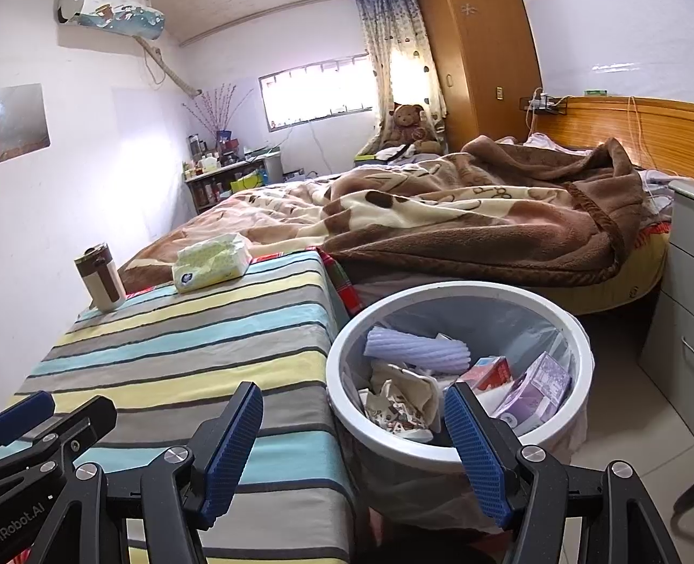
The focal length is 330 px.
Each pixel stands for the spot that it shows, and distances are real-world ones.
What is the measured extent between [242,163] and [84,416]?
8.378ft

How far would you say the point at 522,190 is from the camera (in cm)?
85.2

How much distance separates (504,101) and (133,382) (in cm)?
226.3

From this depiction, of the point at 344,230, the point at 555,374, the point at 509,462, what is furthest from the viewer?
the point at 344,230

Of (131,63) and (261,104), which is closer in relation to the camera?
(131,63)

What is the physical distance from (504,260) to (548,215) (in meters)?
0.21

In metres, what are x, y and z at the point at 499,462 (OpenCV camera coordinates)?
(0.039, 0.046, 0.069)

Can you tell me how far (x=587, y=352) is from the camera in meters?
0.22

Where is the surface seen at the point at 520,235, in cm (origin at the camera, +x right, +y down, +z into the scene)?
(34.9, -10.0, 60.2)

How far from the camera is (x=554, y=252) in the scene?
589mm

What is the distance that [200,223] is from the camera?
1198 mm

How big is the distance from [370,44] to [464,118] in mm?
1017

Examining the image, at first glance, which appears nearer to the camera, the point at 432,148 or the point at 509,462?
the point at 509,462

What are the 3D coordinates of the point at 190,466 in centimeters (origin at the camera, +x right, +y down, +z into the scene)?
(-4.1, 4.7, 6.9)

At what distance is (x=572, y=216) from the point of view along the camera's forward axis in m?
0.63

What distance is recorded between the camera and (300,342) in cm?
34.1

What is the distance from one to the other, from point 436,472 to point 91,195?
196.7 centimetres

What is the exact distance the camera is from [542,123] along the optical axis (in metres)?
1.59

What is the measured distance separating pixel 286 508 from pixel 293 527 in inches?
0.62

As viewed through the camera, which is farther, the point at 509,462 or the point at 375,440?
the point at 375,440

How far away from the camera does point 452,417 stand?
0.10m

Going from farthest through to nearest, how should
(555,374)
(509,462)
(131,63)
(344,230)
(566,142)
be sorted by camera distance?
1. (131,63)
2. (566,142)
3. (344,230)
4. (555,374)
5. (509,462)

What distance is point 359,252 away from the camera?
2.094ft
